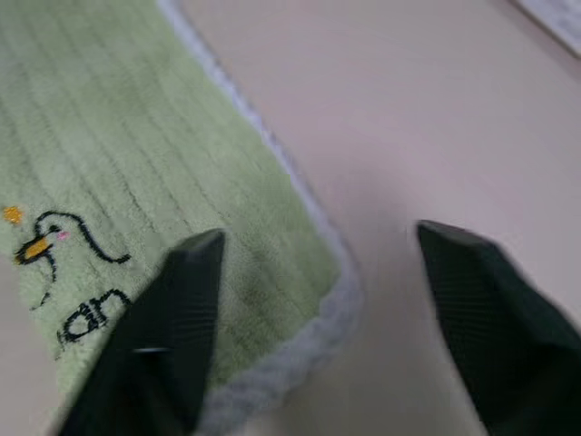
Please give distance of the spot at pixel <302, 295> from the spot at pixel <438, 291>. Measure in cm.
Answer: 5 centimeters.
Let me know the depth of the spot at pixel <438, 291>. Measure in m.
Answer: 0.09 meters.
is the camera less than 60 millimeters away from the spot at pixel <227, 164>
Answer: No.
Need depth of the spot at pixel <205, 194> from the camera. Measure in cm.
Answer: 14 centimeters.
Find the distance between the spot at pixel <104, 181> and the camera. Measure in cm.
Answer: 14 centimeters.
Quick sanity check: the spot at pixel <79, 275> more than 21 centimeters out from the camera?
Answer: No.
